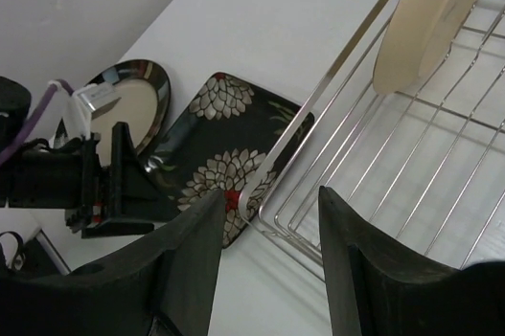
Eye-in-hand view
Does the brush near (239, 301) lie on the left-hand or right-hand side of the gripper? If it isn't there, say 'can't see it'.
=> can't see it
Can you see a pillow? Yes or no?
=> no
